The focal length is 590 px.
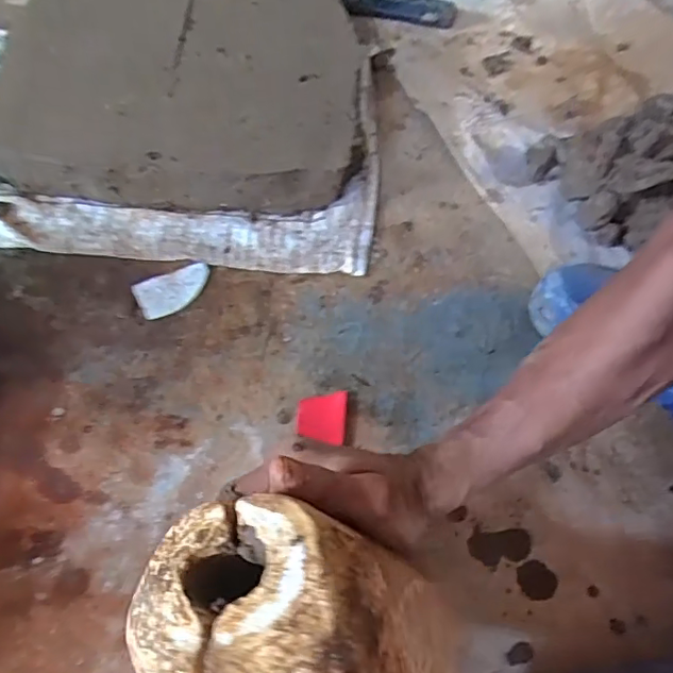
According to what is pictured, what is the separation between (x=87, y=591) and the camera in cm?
44.3

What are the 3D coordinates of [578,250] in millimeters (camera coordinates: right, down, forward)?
(270, -85, 718)

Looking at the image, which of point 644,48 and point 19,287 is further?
point 644,48

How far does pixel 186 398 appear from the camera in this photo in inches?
22.17

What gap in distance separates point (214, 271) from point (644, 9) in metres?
0.798

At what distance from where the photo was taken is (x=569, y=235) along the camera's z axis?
2.388ft

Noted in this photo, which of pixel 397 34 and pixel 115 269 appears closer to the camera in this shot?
pixel 115 269

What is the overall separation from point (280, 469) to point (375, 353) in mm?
344

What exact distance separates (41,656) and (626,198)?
0.720 metres

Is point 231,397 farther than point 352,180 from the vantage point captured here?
No

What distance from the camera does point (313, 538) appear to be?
0.247 metres

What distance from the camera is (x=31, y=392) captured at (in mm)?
550

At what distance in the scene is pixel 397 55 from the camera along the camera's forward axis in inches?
35.66

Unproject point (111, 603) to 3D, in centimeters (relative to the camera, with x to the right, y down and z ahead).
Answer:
(-18.3, 21.9, 43.8)

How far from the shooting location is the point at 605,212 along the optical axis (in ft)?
2.326

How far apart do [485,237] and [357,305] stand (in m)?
0.182

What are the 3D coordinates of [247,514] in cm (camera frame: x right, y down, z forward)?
(-4.2, 8.6, 26.6)

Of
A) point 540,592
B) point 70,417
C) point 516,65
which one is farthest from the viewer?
point 516,65

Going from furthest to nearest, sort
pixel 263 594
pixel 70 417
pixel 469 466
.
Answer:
1. pixel 70 417
2. pixel 469 466
3. pixel 263 594

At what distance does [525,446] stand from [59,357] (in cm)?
45.2

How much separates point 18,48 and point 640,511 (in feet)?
2.649

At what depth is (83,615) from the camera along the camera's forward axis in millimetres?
430

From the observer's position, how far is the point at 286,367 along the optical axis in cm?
59.2
